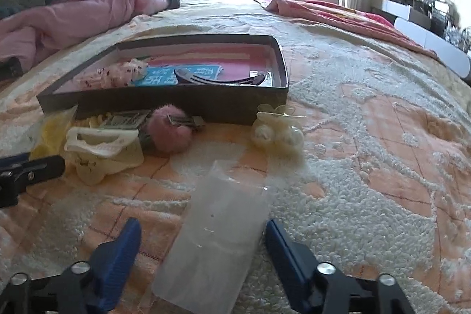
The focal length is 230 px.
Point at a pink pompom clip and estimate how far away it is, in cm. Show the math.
Pixel: (169, 138)
Edge pixels: (159, 107), (179, 152)
Size in the image = √((179 − 159)² + (152 − 107)²) = 49 px
Physical size ≈ 3.8 cm
Distance = focal length × physical size / size in the image = 230 × 3.8 / 49 = 17.8 cm
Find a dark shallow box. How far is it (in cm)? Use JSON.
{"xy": [241, 54], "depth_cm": 35.0}
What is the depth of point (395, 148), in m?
0.163
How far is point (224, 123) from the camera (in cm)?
20.8
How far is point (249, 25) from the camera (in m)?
0.524
